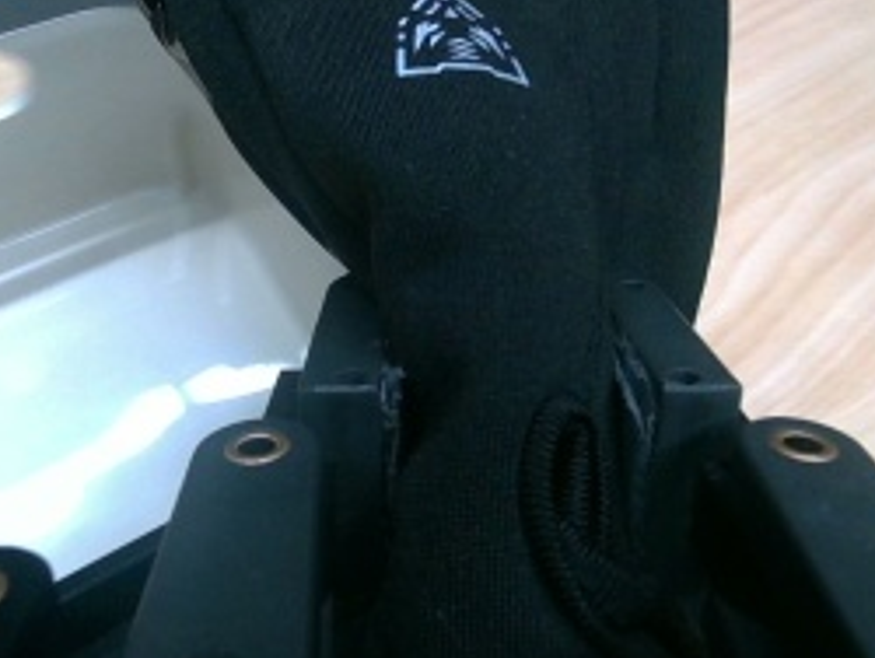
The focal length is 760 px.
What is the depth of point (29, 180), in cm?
24.9
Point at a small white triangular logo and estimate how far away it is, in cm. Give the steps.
Location: (456, 40)
Edge pixels: (396, 27), (504, 37)
Span in pixels = √((504 − 396)² + (37 − 27)²) = 108 px
Actual span ≈ 1.4 cm
Distance = focal length × actual span / span in pixels = 760 × 1.4 / 108 = 9.9 cm
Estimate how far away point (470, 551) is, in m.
0.082
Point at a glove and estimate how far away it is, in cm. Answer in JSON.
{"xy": [463, 166], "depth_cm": 9.4}
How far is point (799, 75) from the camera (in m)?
0.365
